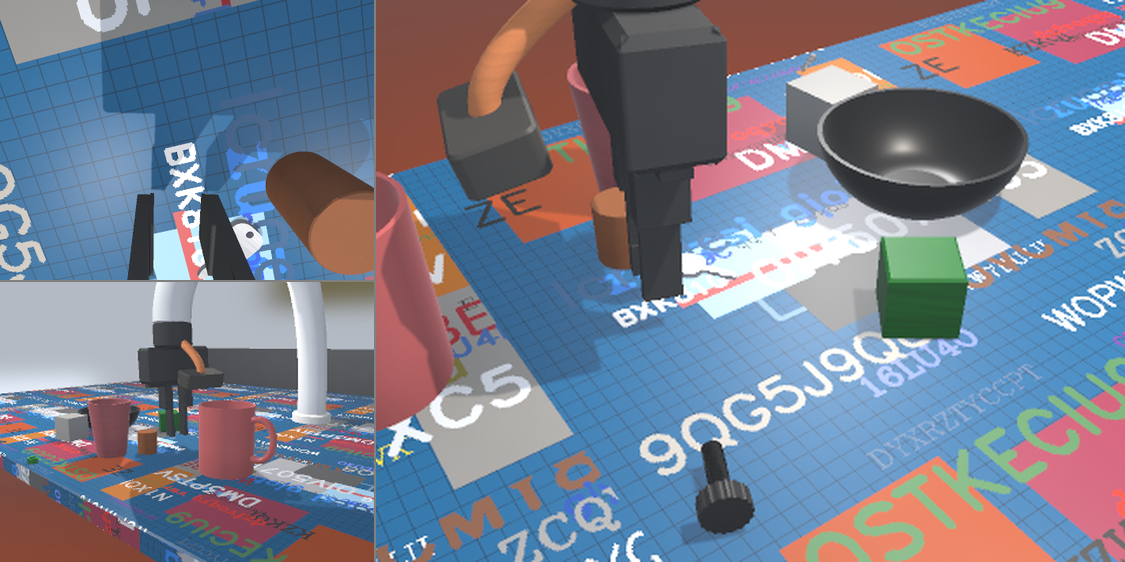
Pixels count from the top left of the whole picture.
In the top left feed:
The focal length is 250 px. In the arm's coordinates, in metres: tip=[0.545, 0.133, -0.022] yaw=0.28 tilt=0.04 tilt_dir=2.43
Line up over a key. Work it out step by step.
Key: at (245, 240)
Where the gripper would land: (173, 188)
Error right in the image ~ 0.037 m
Error up in the image ~ -0.026 m
Image right, in the arm's axes = (cos(yaw), sin(yaw)) = (cos(0.28), sin(0.28)) = (0.961, 0.276)
Image up, in the arm's axes = (-sin(yaw), cos(yaw)) = (-0.276, 0.961)
Move = error right * image right + error up * image up = 0.037 * (0.961, 0.276) + (-0.026) * (-0.276, 0.961) = (0.043, -0.015) m
New position = tip + move = (0.545, 0.133) + (0.043, -0.015) = (0.588, 0.118) m
Distance to move = sqrt(0.043**2 + (-0.015)**2) = 0.046 m
Already lined up (within 0.02 m)? 0.046 >= 0.02, so no
